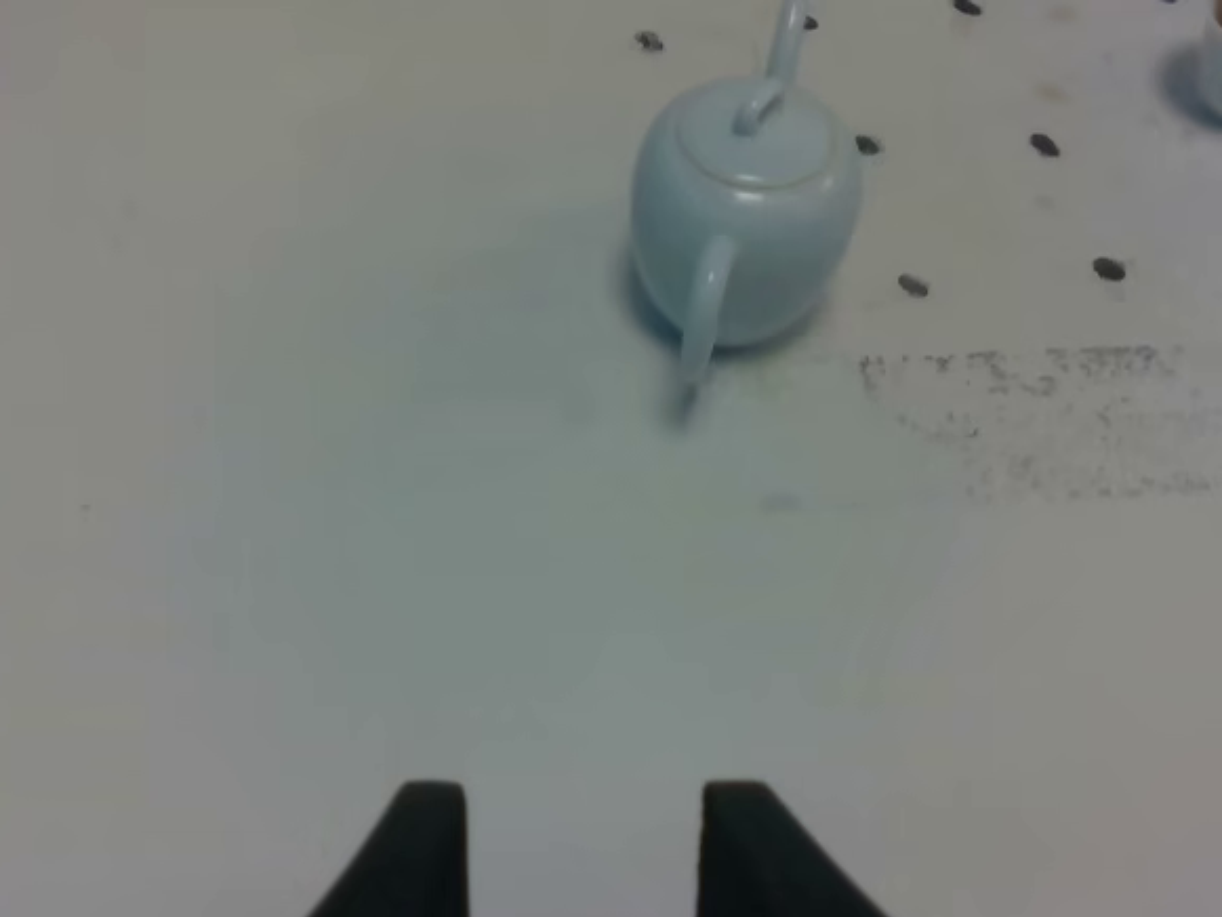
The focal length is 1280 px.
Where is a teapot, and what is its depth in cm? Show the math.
Location: (747, 173)
Endpoints: (631, 231), (854, 150)
Apparent size = sqrt((854 - 631)**2 + (231 - 150)**2) = 237 px
True size ~ 6.7 cm
Depth = focal length * true size / apparent size = 1280 * 6.7 / 237 = 36.2 cm
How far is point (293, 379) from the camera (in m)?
0.40
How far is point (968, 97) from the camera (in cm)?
47.4
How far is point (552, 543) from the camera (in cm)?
37.0
